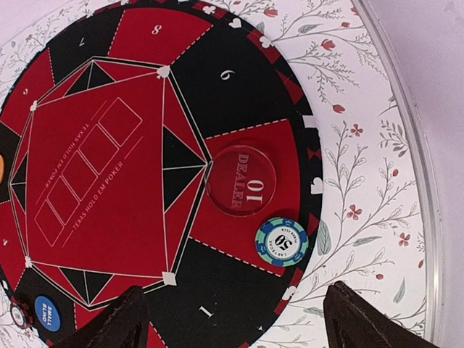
**Question:** if the hand moves 30 millimeters straight ahead, does it still fall short of the blue disc seen at (47, 313)
Return a boolean.
**Answer:** true

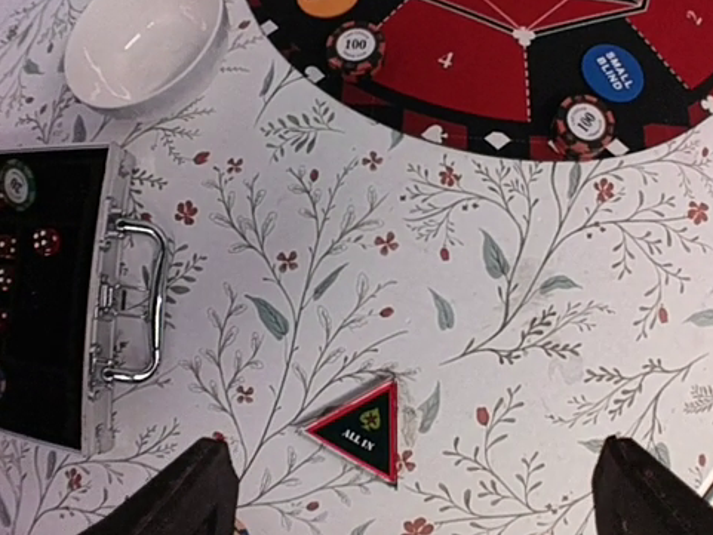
**Question:** if the hand moves 500 millimeters straight ahead, does it still fall short of the white bowl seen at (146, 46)
Return a boolean.
**Answer:** false

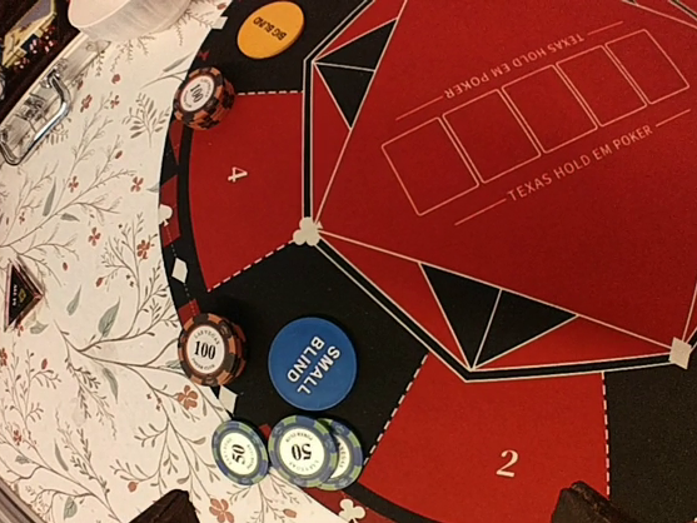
**Question:** if the hand moves 250 millimeters straight ahead, does it still fall short of the blue disc seen at (312, 355)
Return a boolean.
**Answer:** false

